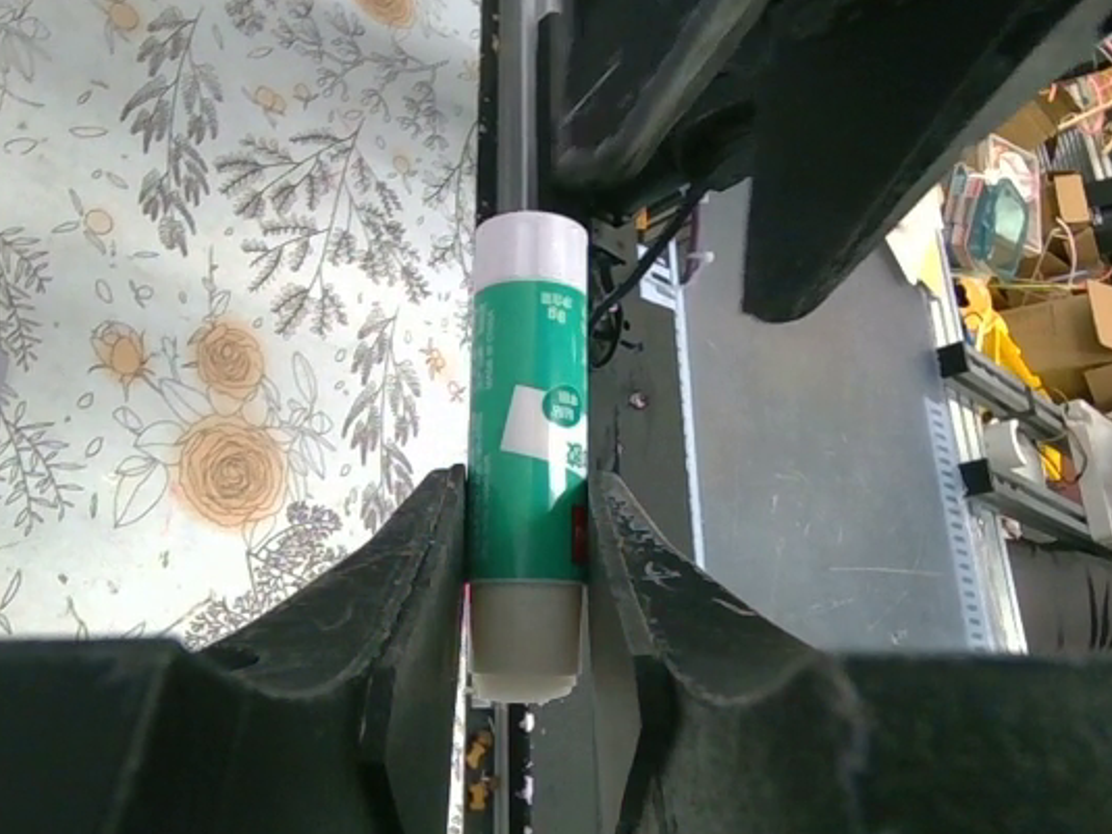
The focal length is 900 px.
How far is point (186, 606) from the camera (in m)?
0.292
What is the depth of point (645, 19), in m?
0.124
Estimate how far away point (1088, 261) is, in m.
3.336
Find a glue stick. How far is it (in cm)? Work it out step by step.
Location: (531, 246)
Endpoints: (527, 213), (527, 701)
Apparent size = 701 − 213 = 488 px
Physical size ≈ 7.6 cm
Depth = focal length × physical size ÷ apparent size = 900 × 7.6 ÷ 488 = 14.0 cm
